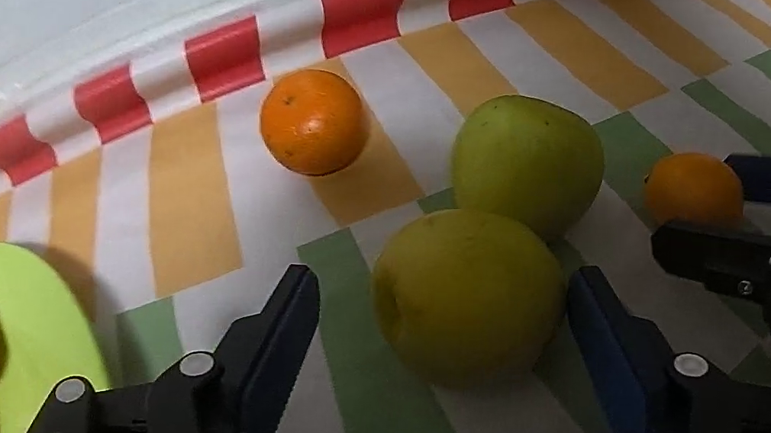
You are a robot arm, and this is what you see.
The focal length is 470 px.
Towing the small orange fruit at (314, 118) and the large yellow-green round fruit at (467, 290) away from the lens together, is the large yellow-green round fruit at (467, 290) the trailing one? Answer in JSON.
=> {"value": "yes"}
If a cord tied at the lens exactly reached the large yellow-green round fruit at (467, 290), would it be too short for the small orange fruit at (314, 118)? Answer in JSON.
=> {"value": "yes"}
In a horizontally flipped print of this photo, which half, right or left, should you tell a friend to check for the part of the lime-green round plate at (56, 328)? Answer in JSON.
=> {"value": "right"}
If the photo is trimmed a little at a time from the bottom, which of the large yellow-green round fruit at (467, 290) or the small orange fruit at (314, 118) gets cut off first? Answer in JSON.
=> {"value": "the large yellow-green round fruit"}
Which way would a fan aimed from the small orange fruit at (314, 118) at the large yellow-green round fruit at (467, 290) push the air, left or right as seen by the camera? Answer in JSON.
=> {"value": "right"}
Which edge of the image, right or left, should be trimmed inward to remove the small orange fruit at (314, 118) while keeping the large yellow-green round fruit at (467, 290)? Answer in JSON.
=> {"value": "left"}
